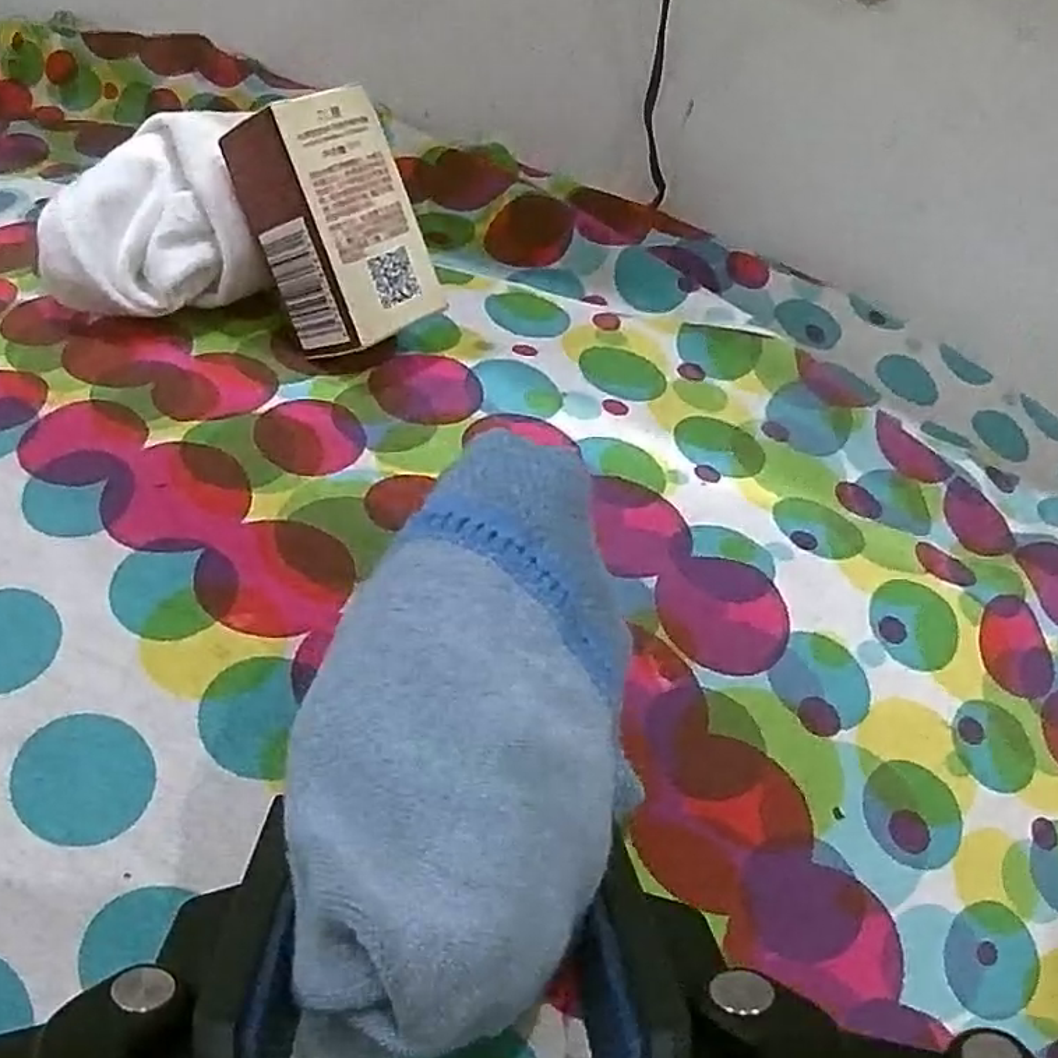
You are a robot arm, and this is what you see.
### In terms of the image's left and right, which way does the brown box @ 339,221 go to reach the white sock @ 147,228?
left

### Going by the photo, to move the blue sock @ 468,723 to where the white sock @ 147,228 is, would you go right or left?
left

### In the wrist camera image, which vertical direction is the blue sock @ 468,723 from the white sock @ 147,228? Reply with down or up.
down

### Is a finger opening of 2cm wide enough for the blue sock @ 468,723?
No

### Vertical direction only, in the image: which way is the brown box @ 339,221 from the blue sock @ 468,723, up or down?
up

